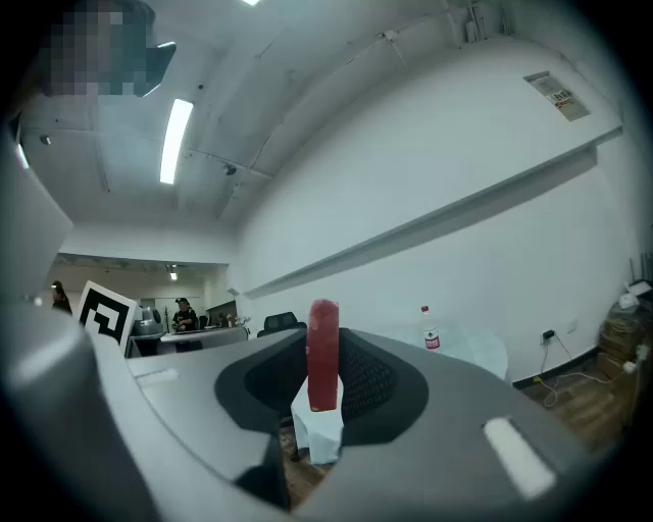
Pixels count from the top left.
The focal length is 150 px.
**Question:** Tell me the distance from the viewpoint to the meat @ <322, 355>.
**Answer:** 9.4 centimeters

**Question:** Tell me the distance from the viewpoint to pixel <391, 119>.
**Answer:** 103.4 centimeters

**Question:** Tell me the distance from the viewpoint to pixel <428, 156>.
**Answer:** 87.4 centimeters

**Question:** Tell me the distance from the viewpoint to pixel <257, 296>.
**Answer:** 268.5 centimeters

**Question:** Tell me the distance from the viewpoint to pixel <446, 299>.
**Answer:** 91.4 centimeters

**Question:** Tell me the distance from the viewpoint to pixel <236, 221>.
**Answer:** 308.8 centimeters

